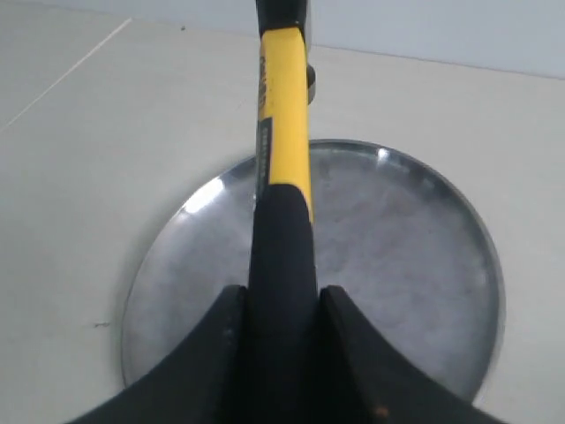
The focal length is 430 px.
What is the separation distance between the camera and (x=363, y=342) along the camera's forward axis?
7.9 centimetres

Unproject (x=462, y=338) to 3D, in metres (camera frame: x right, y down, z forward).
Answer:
(0.110, 0.088, 0.268)

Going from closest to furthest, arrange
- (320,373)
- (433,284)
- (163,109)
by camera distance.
(320,373) → (433,284) → (163,109)

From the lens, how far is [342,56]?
0.502m

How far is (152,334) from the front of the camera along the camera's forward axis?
0.330 meters

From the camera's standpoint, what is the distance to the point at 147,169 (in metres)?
0.466

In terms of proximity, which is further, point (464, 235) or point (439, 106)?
point (439, 106)

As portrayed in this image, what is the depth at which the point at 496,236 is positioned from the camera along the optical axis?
12.50 inches

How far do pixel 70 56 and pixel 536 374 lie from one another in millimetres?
727

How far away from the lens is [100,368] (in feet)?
1.092

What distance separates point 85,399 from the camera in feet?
1.054

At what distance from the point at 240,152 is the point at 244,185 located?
5.9 centimetres

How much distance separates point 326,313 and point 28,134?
1.993ft

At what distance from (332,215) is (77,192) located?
291 mm

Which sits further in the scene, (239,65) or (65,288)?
(239,65)

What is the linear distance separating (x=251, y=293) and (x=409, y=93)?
0.379 meters

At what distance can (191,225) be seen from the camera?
0.381 metres

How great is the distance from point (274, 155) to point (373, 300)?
0.205 metres

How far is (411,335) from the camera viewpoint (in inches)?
10.99

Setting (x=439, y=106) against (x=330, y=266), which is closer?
(x=330, y=266)

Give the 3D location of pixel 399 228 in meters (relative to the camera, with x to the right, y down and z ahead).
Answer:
(0.089, 0.026, 0.330)

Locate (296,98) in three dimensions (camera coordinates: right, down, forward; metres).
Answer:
(0.005, -0.031, 0.140)

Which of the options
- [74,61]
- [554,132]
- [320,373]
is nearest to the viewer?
[320,373]
